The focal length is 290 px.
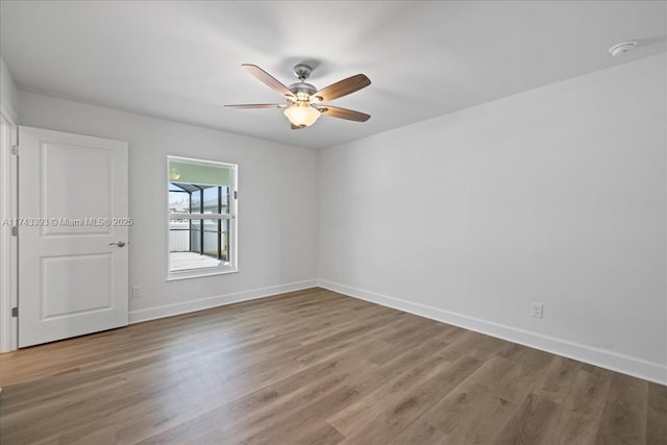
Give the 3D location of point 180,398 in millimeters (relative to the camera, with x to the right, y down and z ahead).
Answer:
(-1032, 1191, 1985)

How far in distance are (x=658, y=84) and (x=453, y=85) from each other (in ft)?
4.79

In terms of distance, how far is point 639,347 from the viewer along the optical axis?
2314 mm

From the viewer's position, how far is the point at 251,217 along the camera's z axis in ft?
14.7

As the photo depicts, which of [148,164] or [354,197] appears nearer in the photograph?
[148,164]

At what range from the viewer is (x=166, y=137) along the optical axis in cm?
368

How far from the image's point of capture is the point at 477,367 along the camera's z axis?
8.04 feet

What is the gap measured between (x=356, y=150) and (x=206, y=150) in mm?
2184

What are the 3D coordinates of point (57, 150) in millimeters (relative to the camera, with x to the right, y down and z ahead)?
(-2763, -721, 2943)

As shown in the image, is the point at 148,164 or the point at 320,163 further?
the point at 320,163

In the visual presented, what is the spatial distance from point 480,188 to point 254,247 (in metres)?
3.21

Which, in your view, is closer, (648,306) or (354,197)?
(648,306)

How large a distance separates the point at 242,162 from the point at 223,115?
93 centimetres

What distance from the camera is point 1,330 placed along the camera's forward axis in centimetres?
266

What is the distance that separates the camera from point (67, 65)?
7.83 feet

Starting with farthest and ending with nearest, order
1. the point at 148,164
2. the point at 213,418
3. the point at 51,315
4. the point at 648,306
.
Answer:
1. the point at 148,164
2. the point at 51,315
3. the point at 648,306
4. the point at 213,418

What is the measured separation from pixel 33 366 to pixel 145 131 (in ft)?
8.33

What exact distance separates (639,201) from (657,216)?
15cm

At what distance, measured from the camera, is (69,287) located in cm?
300

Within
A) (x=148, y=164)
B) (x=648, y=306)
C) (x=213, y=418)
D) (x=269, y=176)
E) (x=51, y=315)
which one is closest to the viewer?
(x=213, y=418)

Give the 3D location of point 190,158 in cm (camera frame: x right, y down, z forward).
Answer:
(-189, -84, 387)

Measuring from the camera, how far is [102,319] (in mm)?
3160

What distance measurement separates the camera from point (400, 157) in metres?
4.00
